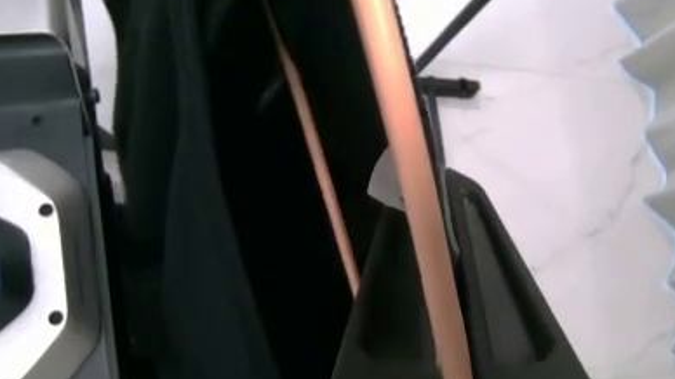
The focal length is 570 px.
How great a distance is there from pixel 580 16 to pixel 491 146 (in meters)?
0.53

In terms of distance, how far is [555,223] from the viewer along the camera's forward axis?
1.34 meters

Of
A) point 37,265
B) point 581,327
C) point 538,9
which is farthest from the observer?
point 538,9

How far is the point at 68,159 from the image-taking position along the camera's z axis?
355 millimetres

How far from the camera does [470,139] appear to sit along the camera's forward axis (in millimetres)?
1333

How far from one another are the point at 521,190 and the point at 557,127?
21.8cm

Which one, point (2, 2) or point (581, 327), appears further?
point (581, 327)

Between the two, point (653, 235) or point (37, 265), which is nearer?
point (37, 265)

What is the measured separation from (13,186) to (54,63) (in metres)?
0.08

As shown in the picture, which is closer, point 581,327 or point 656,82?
point 581,327

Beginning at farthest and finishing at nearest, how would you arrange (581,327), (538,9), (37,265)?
(538,9) > (581,327) > (37,265)

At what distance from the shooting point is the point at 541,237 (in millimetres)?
1320

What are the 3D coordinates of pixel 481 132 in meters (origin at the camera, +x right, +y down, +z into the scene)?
(0.347, -0.136, 1.346)

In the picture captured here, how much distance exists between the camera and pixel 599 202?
139.6 centimetres

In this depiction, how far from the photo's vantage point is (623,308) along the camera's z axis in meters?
1.33

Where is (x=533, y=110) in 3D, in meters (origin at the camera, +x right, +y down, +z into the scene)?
(0.499, -0.202, 1.409)

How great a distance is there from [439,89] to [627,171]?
0.58 meters

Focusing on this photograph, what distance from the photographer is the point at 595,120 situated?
1.46 metres

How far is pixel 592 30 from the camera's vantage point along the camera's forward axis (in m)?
1.54

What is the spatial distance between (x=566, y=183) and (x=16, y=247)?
4.249 ft

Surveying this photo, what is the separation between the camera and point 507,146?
1.36 meters

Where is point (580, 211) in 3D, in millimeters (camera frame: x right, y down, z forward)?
(609, 54, 1373)

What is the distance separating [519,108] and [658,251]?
52.6cm
